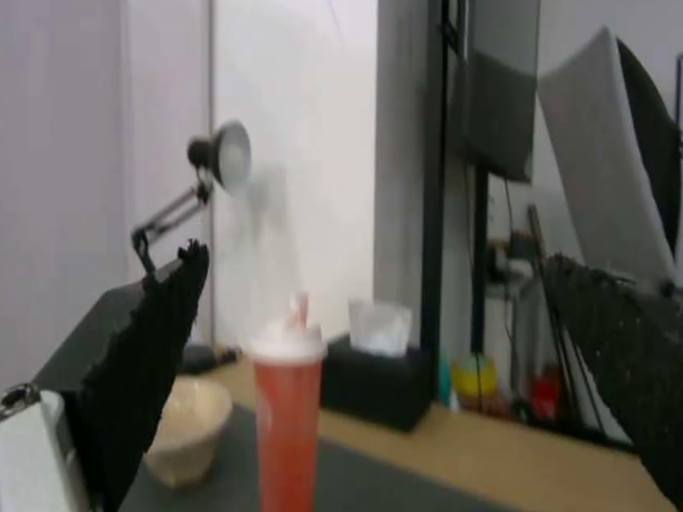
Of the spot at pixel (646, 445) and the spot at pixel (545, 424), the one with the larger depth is the spot at pixel (545, 424).
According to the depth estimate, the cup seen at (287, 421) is 416 millimeters from the camera.
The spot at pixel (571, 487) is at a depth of 554 millimeters.
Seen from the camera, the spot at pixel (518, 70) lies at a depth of 1131 millimeters.
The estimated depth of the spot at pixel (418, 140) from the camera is 1021 millimeters.
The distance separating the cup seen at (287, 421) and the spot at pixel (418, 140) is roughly 746 millimeters.
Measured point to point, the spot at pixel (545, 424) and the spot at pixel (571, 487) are 1841 millimeters apart.
